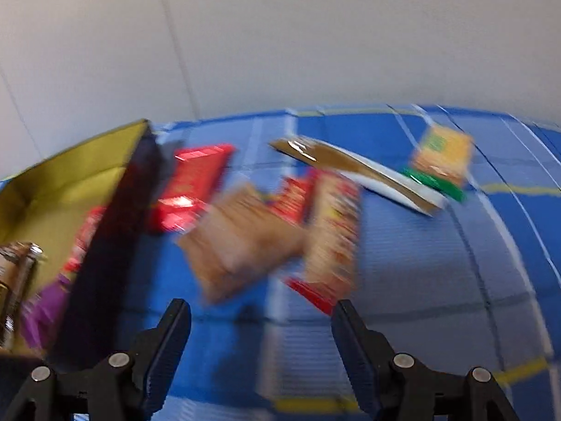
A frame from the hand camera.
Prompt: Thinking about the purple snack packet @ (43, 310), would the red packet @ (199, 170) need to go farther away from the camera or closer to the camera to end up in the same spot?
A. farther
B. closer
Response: B

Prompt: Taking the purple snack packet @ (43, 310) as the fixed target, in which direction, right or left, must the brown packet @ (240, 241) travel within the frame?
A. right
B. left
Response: B

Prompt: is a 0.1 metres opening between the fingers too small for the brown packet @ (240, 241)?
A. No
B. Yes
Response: A

